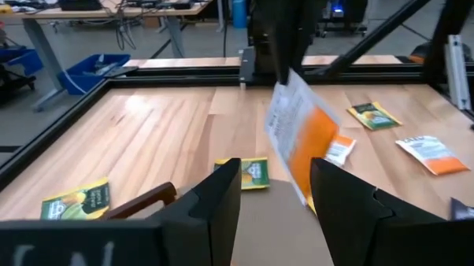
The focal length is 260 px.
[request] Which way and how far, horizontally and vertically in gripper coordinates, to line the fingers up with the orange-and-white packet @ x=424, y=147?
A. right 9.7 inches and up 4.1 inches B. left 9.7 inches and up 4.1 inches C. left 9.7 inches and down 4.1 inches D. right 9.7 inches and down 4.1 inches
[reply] D
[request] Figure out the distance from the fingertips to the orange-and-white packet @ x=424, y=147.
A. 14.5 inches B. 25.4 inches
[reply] A
